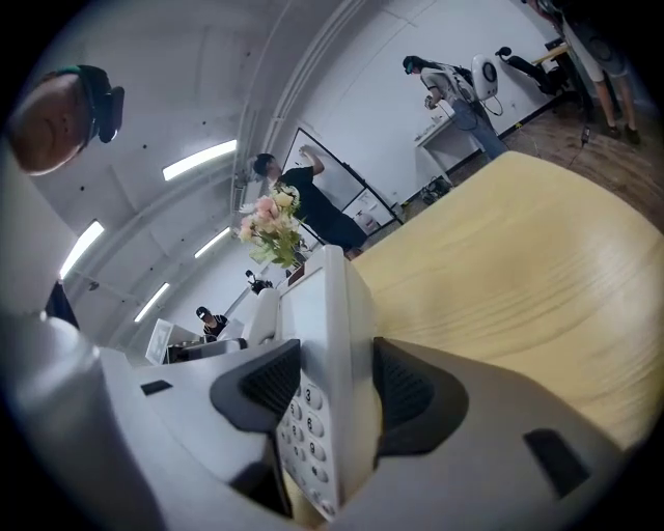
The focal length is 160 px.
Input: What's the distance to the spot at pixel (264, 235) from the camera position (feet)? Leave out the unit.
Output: 1.1
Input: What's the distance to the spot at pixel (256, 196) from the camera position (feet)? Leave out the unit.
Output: 14.1
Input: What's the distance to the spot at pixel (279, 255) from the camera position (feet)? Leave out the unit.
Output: 1.2
